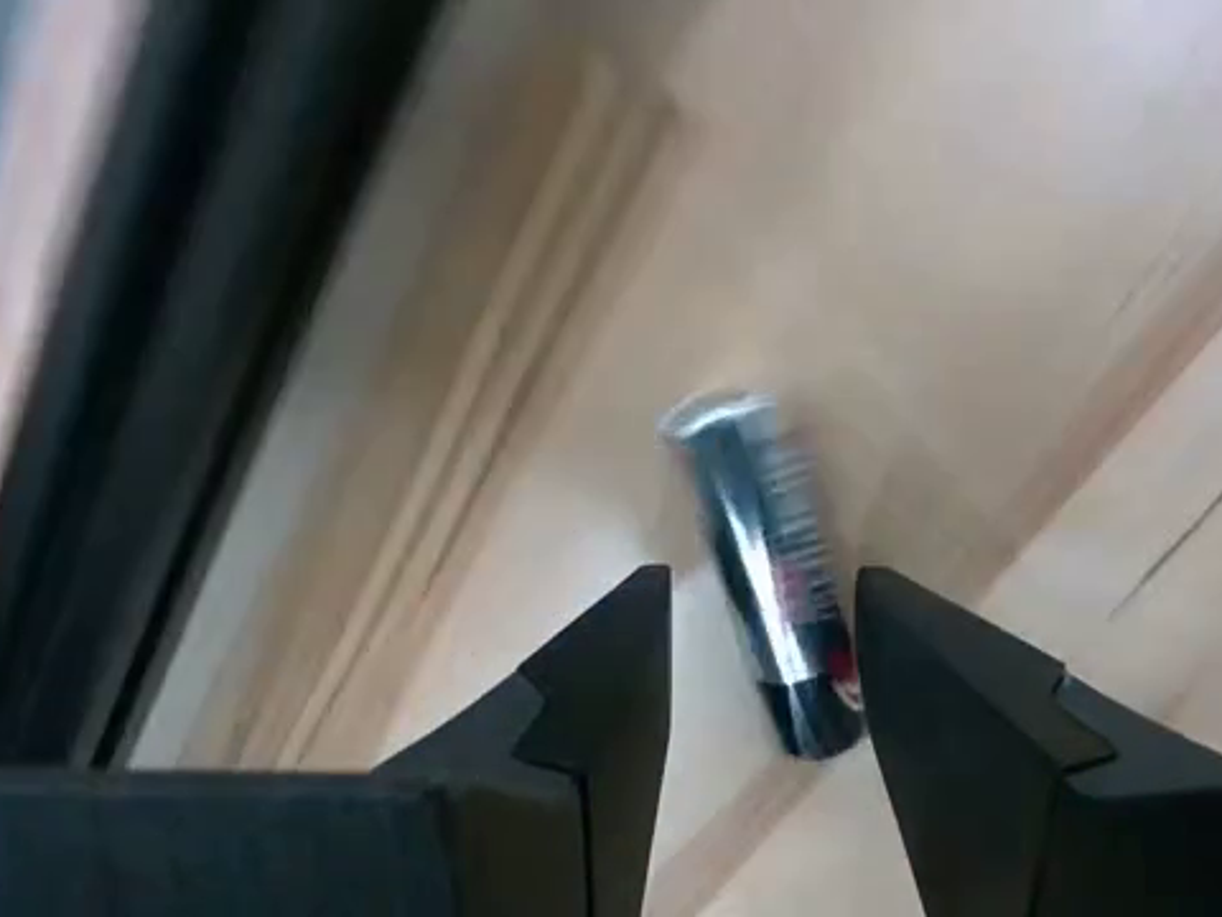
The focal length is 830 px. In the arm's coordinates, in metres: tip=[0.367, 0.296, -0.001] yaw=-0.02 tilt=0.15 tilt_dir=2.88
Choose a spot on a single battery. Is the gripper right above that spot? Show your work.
Single battery: pixel (767, 574)
Spot straight below the gripper: (776, 608)
Gap right in the picture ≈ -0.001 m
Gap up in the picture ≈ 0.007 m
Picture right, in the arm's axes = (cos(yaw), sin(yaw)) = (cos(-0.02), sin(-0.02)) = (1.000, -0.020)
Picture up, in the arm's axes = (-sin(yaw), cos(yaw)) = (0.020, 1.000)
Move = gap right * picture right + gap up * picture up = -0.001 * (1.000, -0.020) + 0.007 * (0.020, 1.000) = (-0.001, 0.007) m
Target = tip + move = (0.367, 0.296) + (-0.001, 0.007) = (0.366, 0.303) m
Length of the move = sqrt((-0.001)^2 + 0.007^2) = 0.007 m
Lined up (within 0.02 m)? 0.007 < 0.02, so yes
